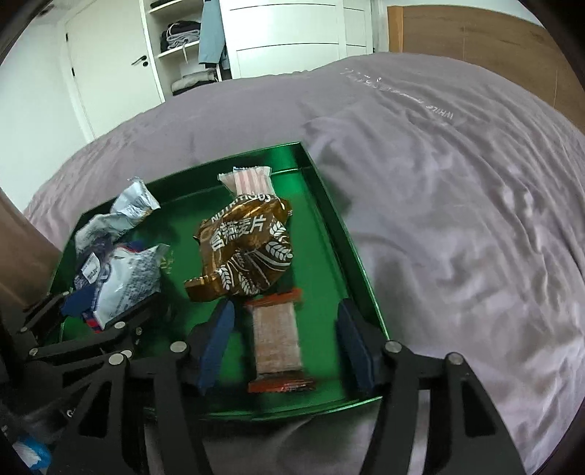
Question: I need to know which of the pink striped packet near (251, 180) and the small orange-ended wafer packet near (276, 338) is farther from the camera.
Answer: The pink striped packet.

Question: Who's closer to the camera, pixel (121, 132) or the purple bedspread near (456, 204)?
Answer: The purple bedspread near (456, 204).

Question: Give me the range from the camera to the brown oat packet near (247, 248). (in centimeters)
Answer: About 12.1 cm.

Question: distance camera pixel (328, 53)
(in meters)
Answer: About 1.015 m.

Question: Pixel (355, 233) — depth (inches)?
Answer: About 6.0 in.

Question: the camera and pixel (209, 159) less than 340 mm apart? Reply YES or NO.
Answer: YES.

